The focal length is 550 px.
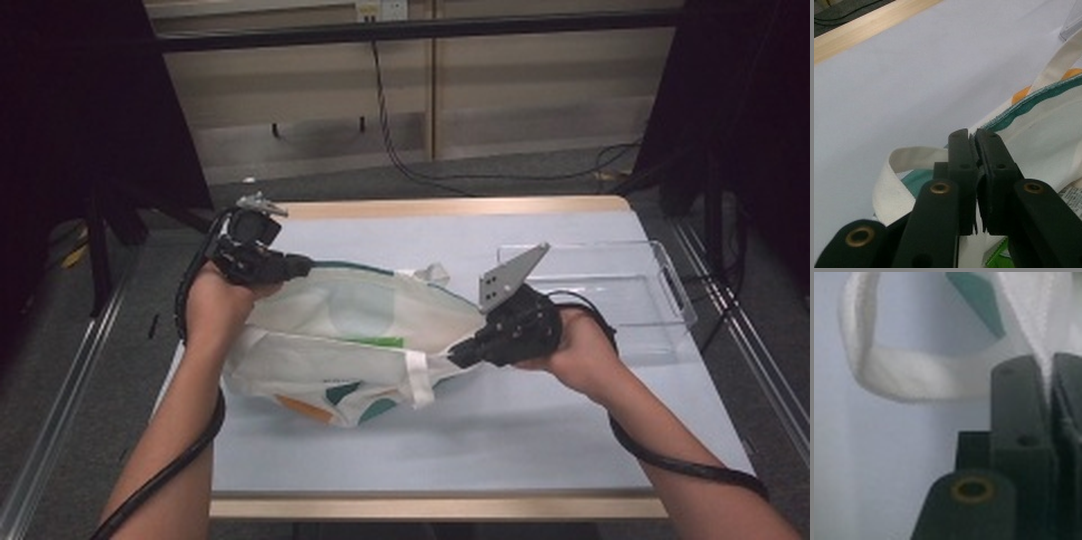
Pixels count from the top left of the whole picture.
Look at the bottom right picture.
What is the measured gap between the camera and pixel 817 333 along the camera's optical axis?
27.1cm

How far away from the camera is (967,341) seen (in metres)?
0.25

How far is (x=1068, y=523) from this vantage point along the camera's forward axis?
0.08 meters

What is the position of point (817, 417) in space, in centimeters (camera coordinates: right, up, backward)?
(-5.7, -0.5, -25.3)

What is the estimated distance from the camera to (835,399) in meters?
0.25

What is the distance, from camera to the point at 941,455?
0.23 m

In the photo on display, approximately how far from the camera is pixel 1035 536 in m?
0.08

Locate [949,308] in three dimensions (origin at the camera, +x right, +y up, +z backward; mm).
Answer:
(1, 47, -263)

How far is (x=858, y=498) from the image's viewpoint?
23.3cm

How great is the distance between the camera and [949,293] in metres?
0.27

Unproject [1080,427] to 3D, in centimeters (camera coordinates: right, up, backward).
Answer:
(2.0, -0.3, -8.1)

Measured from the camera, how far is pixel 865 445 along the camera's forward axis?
0.794 feet
